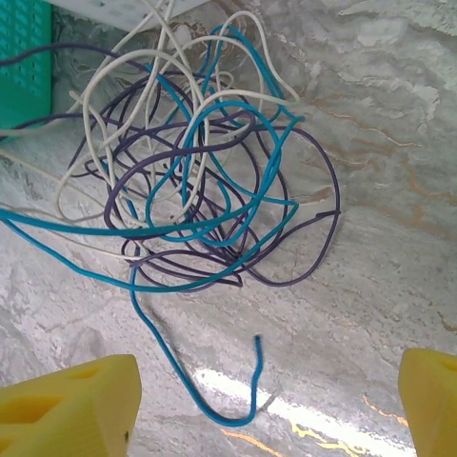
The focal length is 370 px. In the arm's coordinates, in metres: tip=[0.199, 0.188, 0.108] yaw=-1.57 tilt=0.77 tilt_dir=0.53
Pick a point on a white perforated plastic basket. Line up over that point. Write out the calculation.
White perforated plastic basket: pixel (123, 14)
Spot straight below the gripper: (355, 337)
Error right in the image ≈ -0.121 m
Error up in the image ≈ 0.194 m
Image right, in the arm's axes = (cos(yaw), sin(yaw)) = (cos(-1.57), sin(-1.57)) = (0.001, -1.000)
Image up, in the arm's axes = (-sin(yaw), cos(yaw)) = (1.000, 0.001)
Move = error right · image right + error up · image up = -0.121 · (0.001, -1.000) + 0.194 · (1.000, 0.001) = (0.194, 0.121) m
Goal = tip + move = (0.199, 0.188) + (0.194, 0.121) = (0.393, 0.309) m
Length of the move = √(0.194² + 0.121²) = 0.229 m
Lined up before the move (within 0.02 m)? 0.229 ≥ 0.02, so no
